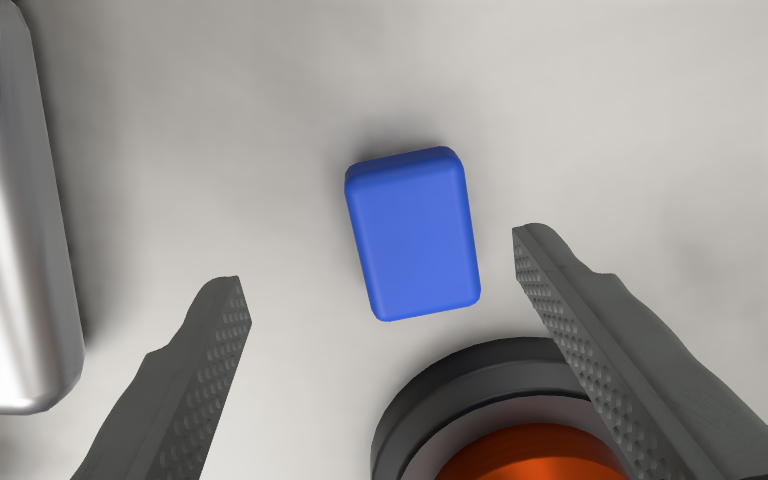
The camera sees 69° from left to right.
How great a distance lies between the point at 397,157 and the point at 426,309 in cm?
6.7

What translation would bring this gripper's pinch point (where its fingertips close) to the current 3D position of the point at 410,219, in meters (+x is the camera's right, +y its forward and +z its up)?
(0.012, 0.061, 0.019)

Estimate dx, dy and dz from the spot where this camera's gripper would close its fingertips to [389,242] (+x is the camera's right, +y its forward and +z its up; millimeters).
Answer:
(4, 65, 10)

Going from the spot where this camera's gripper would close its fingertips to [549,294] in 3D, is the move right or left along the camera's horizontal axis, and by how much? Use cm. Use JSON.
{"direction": "right", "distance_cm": 4.1}

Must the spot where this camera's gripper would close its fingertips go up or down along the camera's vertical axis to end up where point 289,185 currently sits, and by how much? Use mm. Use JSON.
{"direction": "up", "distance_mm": 35}

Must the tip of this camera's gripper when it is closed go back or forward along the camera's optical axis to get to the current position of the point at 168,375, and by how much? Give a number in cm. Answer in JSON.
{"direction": "back", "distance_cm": 4.9}

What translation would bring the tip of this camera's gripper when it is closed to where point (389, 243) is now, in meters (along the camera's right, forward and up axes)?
(0.004, 0.065, 0.009)

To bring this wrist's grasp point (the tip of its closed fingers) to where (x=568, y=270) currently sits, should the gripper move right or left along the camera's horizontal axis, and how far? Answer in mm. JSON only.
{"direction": "right", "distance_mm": 45}

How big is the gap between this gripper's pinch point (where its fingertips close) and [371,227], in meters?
0.064

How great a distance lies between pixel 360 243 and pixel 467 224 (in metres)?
0.045

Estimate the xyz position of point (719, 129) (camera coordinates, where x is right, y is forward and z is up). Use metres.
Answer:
(0.150, 0.252, 0.049)

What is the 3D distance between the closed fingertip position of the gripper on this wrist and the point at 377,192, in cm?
6.4

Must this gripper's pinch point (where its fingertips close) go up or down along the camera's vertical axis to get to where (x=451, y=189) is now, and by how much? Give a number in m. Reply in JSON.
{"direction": "up", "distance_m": 0.031}

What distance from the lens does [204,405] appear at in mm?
121

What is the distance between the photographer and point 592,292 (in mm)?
121

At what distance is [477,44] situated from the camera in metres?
0.233

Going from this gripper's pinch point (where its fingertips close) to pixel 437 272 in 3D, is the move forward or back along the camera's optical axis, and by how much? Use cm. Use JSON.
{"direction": "forward", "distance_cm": 7.1}

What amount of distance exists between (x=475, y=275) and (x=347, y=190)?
0.219ft

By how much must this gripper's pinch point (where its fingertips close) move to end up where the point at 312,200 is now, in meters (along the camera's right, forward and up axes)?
(-0.031, 0.088, 0.029)

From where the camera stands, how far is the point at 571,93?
0.796ft
